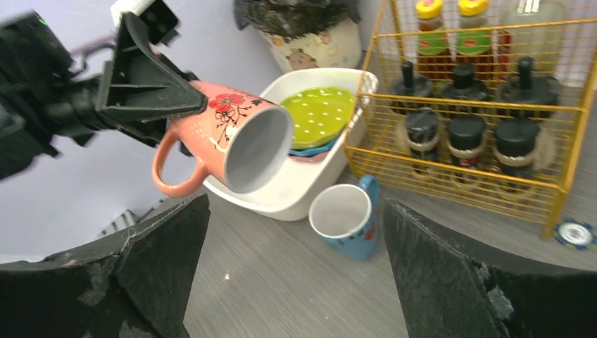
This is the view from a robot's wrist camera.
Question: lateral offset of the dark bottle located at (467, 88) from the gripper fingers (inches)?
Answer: 8 inches right

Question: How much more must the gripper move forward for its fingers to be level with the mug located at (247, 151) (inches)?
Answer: 4 inches

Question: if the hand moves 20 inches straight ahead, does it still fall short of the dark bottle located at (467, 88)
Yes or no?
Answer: No

